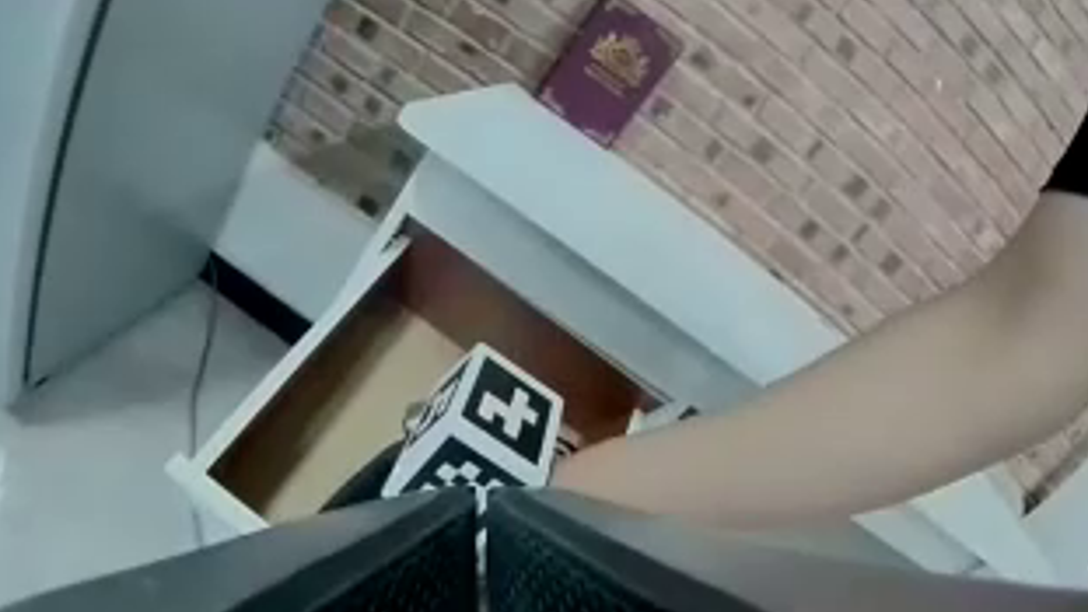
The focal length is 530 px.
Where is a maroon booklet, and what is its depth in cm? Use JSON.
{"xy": [599, 71], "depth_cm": 83.9}
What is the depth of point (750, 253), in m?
0.930
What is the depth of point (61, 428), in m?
0.674
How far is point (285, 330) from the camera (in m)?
1.112
